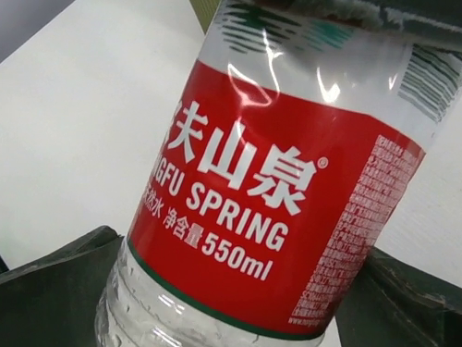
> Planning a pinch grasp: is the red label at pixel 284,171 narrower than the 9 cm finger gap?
Yep
